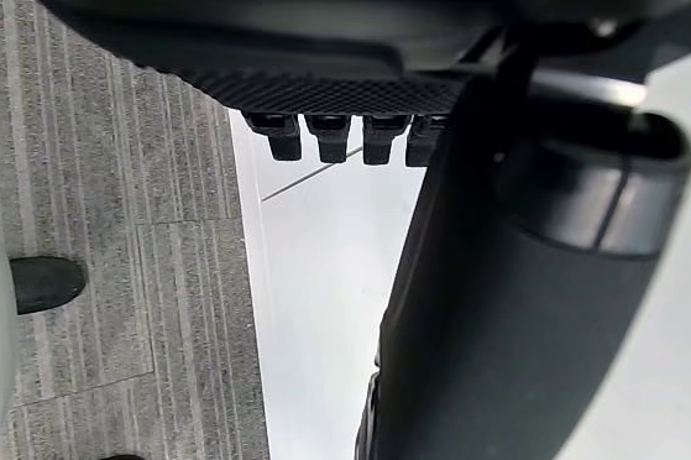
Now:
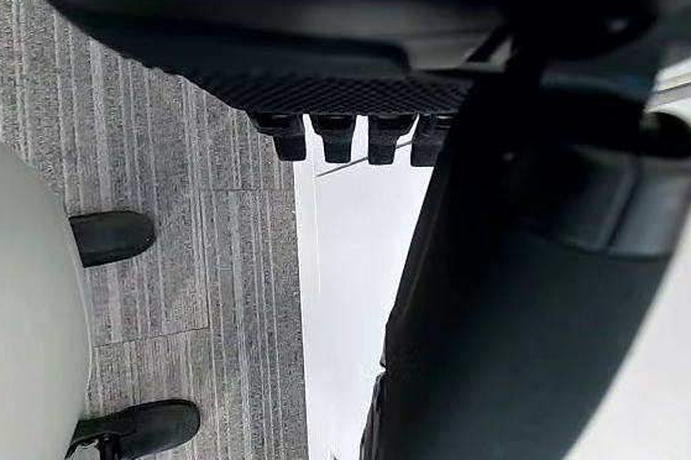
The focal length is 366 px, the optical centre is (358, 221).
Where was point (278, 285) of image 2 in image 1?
[230, 318]
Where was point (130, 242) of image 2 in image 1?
[56, 292]
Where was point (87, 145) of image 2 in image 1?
[7, 185]
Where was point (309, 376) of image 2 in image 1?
[270, 413]
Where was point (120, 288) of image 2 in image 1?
[49, 338]
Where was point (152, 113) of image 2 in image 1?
[80, 147]
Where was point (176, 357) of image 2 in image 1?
[117, 409]
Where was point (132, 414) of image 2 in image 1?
out of view
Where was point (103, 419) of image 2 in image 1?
out of view
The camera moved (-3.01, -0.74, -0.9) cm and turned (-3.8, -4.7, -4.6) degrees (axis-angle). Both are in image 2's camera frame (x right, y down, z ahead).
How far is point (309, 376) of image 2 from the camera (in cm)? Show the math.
In image 1: (270, 413)
Lens distortion: small
Without the rotation = (270, 413) rotated by (3.8, 4.7, 4.6) degrees = (290, 374)
Parallax in x = 290 - 309 = -19 px
Pixels from centre = 290 - 358 = -68 px
Depth = (focal length * move right - pixels from centre * move ahead) / parallax = (366 * (-3.01) - (-68) * (-0.9)) / (-19) = (-1101.66 - 61.2) / (-19) = -1162.86 / (-19) = 61.2 cm
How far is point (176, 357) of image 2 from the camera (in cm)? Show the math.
In image 1: (117, 409)
Lens distortion: small
Without the rotation = (117, 409) rotated by (3.8, 4.7, 4.6) degrees = (152, 354)
Parallax in x = 152 - 176 = -24 px
Pixels from centre = 152 - 358 = -206 px
Depth = (focal length * move right - pixels from centre * move ahead) / parallax = (366 * (-3.01) - (-206) * (-0.9)) / (-24) = (-1101.66 - 185.4) / (-24) = -1287.06 / (-24) = 53.6 cm
